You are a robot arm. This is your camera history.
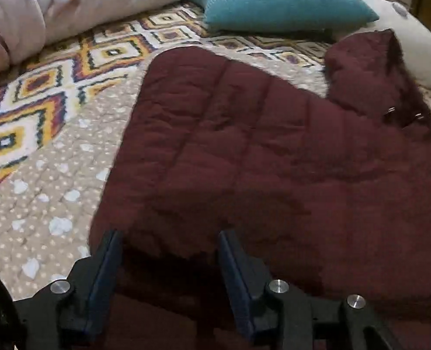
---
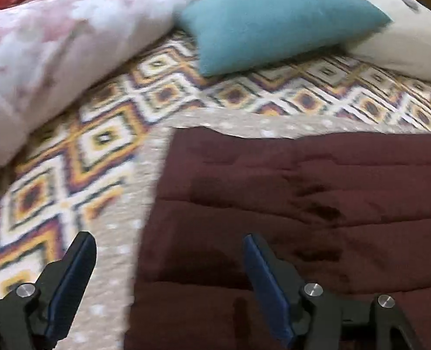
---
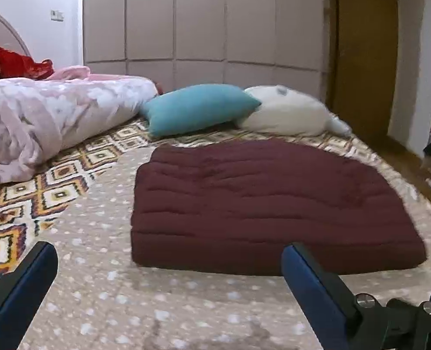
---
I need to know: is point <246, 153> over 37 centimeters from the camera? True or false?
True.
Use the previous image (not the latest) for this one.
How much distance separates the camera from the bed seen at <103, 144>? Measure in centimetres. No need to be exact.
36 centimeters.
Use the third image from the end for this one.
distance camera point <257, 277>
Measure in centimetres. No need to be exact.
9 centimeters.
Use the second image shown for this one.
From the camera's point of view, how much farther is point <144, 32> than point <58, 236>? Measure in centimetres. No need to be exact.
27 centimeters.
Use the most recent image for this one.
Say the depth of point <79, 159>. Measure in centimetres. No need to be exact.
72 centimeters.
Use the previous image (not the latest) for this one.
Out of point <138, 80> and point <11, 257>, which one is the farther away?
Point <138, 80>.
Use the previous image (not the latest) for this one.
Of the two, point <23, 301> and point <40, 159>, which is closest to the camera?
Point <23, 301>.
